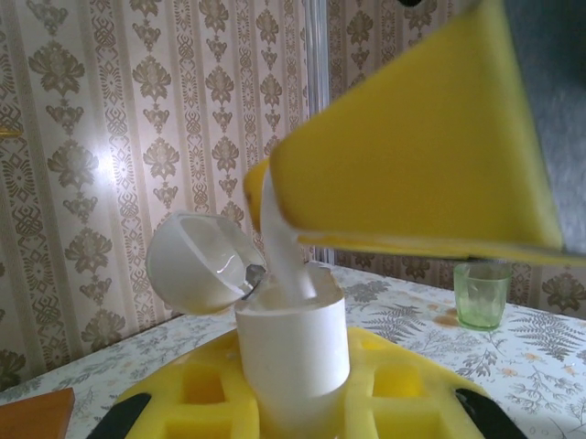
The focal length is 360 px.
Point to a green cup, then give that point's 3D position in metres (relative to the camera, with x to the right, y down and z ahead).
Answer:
[482,293], at (0.286, 0.112, 0.543)

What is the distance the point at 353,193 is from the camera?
52mm

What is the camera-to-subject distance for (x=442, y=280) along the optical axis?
0.788 metres

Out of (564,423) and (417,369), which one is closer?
(417,369)

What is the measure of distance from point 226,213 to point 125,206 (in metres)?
0.210

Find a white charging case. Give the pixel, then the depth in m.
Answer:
(294, 352), 0.059 m

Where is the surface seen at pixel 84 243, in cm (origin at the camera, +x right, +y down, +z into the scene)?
(-33.1, 3.7, 55.3)

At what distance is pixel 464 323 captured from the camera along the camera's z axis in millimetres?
581

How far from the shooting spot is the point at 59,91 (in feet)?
1.675

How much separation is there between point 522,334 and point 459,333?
0.093 m

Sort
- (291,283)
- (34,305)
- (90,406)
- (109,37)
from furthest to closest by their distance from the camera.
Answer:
(109,37)
(34,305)
(90,406)
(291,283)

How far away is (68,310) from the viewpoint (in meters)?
0.543

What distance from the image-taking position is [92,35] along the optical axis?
21.04 inches

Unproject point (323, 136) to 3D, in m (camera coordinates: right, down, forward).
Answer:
(0.004, -0.013, 0.054)

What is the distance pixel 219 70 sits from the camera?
0.704 m

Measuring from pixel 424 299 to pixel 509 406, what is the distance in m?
0.291

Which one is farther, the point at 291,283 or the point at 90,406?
the point at 90,406

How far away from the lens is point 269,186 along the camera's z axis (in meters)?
0.061

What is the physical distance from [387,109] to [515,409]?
0.479 metres
